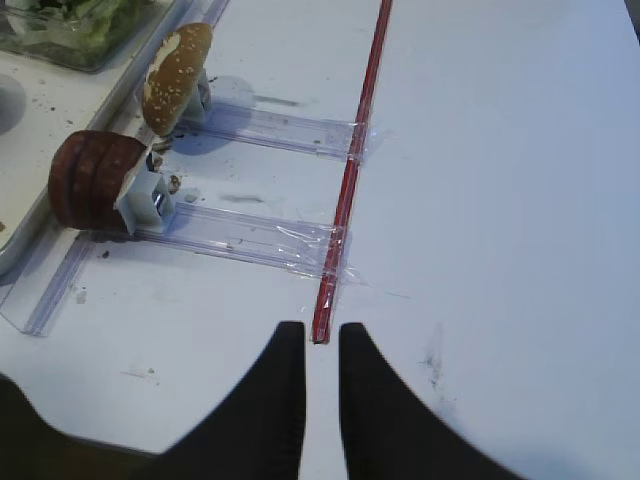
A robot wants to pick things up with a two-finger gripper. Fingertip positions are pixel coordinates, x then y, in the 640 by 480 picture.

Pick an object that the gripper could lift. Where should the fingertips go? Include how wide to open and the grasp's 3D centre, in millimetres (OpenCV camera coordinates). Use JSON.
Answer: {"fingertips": [[34, 215], [174, 165]], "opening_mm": 89, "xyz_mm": [-139, -23, 317]}

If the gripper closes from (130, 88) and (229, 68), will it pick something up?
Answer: Yes

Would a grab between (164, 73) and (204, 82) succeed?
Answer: No

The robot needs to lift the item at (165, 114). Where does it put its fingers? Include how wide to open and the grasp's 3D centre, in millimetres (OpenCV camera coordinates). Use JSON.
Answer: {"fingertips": [[141, 72], [223, 93]], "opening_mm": 63, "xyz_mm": [-102, -103, 355]}

